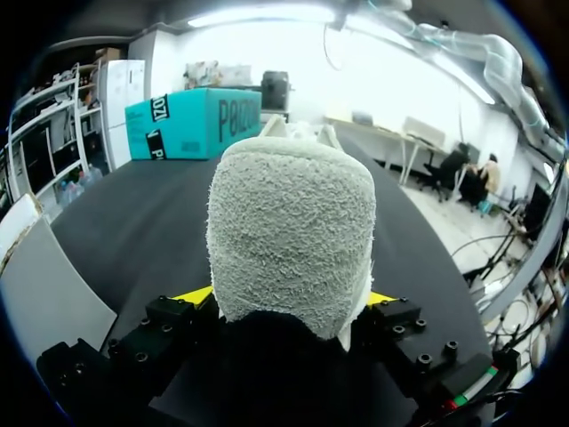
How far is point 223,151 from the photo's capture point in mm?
415

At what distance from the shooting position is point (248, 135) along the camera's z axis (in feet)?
1.832

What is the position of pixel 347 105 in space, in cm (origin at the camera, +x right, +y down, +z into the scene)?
(98.9, -182.1, 250.0)

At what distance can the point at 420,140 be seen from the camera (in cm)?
228.0

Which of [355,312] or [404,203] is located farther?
[404,203]

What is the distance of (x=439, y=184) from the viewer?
7.774 ft

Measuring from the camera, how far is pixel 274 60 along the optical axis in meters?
2.153

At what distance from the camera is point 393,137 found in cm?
224.3

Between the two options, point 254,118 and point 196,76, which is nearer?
point 254,118

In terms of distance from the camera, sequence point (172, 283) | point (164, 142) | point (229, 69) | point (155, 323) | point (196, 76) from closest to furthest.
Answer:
point (155, 323) → point (172, 283) → point (164, 142) → point (229, 69) → point (196, 76)

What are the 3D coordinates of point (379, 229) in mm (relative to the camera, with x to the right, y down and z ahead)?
(119, 14, 218)

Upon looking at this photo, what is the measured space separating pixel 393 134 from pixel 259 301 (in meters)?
2.960

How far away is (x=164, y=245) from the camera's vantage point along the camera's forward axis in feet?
0.527

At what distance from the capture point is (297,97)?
2493 millimetres

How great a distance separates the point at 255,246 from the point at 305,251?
1.6 cm

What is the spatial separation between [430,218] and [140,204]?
8.374 ft

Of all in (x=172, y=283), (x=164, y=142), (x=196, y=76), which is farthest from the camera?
(x=196, y=76)

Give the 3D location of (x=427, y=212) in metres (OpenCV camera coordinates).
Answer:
(1.827, -0.087, 1.921)

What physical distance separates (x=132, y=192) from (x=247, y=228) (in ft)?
1.012

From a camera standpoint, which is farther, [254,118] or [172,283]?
[254,118]

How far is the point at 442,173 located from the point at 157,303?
3403 millimetres

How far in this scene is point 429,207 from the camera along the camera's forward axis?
2031 millimetres

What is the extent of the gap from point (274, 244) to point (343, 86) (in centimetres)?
322.7
